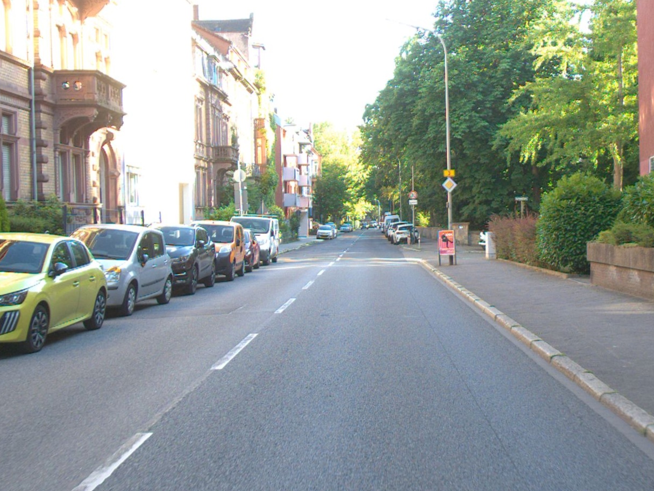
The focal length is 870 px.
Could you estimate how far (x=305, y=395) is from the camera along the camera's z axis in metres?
7.85

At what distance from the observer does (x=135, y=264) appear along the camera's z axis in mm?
16632

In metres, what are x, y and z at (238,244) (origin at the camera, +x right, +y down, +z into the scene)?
(-2.70, -0.04, 26.90)

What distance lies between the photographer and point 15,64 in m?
25.1

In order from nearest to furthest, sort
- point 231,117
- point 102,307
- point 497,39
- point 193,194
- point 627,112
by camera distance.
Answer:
point 102,307
point 627,112
point 193,194
point 497,39
point 231,117

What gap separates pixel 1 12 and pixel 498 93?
34.2 meters

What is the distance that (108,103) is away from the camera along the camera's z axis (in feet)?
93.7

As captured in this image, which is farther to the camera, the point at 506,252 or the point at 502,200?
the point at 502,200

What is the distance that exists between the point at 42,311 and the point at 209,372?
3529mm

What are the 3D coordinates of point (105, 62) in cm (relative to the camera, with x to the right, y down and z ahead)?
(-841, -665, 3364)

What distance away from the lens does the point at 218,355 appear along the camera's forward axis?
34.3 ft

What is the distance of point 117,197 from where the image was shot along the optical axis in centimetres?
3464

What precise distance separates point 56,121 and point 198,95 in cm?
2442

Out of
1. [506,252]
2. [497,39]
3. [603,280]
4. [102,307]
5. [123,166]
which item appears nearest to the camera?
[102,307]

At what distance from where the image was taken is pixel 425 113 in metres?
54.6

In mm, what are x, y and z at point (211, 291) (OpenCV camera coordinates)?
(-2833, 1076, 21723)

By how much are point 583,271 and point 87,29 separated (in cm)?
1865

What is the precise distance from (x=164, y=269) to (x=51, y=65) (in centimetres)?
1164

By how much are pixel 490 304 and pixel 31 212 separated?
41.1ft

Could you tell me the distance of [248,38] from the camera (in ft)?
240

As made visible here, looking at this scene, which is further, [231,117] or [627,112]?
[231,117]

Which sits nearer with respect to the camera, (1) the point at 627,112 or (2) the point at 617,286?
(2) the point at 617,286

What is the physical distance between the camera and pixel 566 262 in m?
22.7
